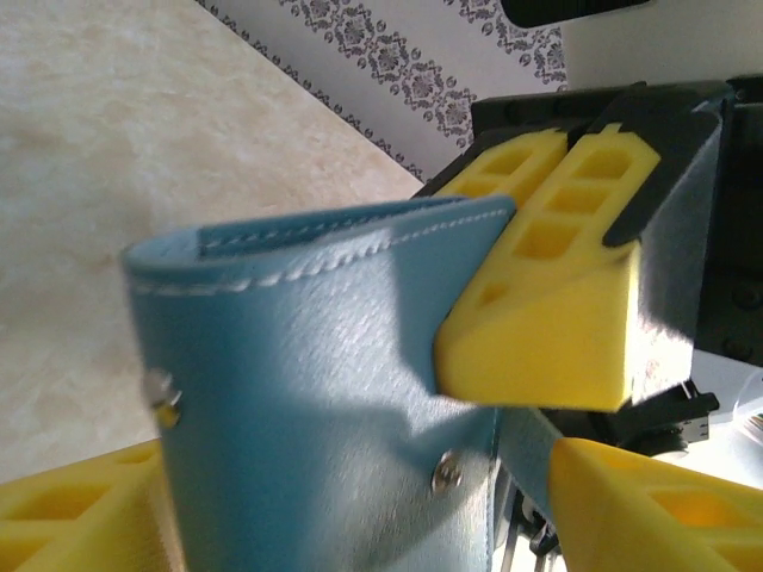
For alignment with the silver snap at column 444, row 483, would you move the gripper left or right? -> Right
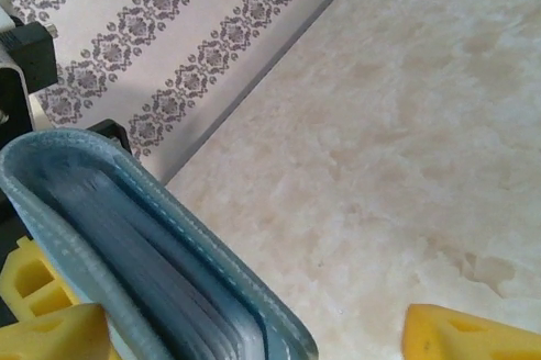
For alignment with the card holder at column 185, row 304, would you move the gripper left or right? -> Left
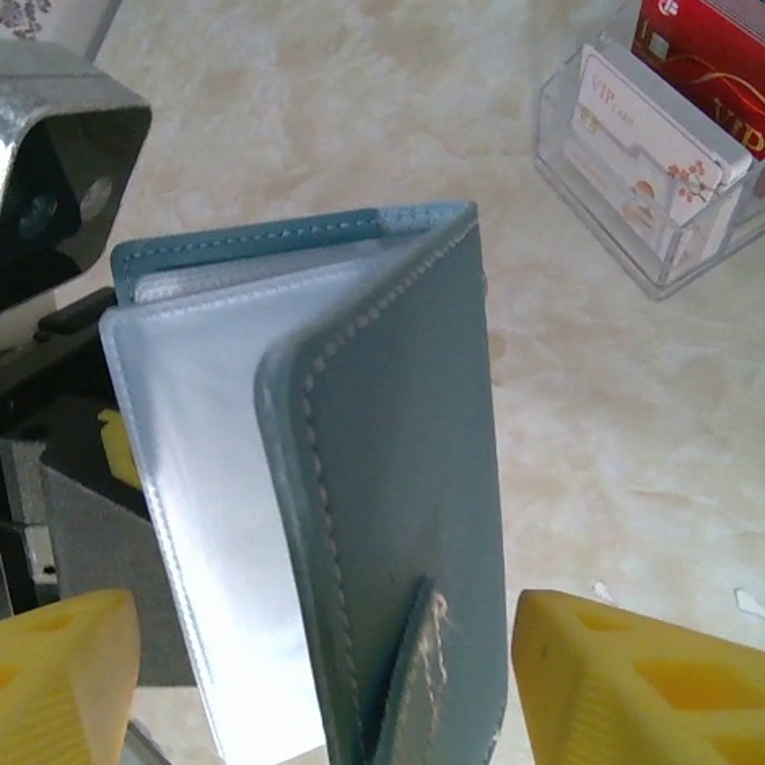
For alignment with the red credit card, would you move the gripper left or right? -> Right
